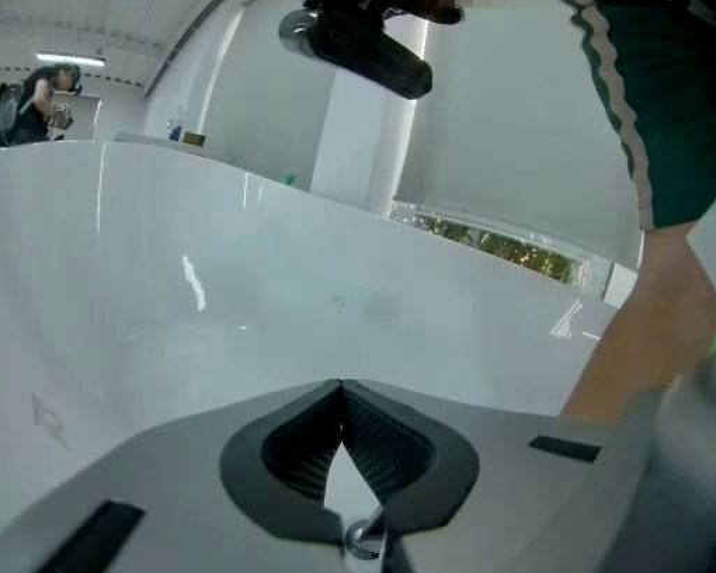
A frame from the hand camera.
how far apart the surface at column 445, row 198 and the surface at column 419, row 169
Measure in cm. 12.8 cm
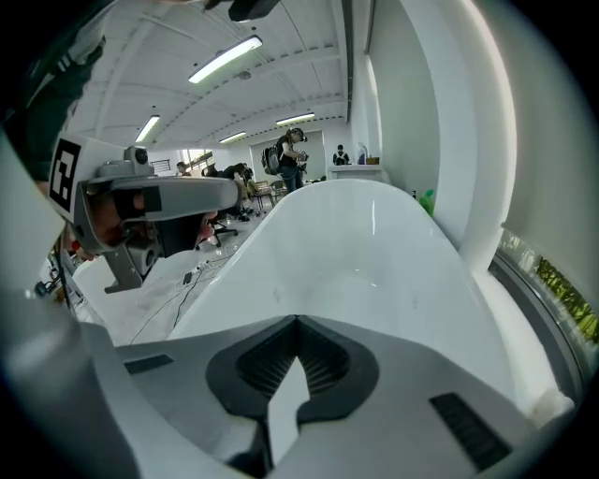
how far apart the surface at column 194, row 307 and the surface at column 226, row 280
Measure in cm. 10.4 cm
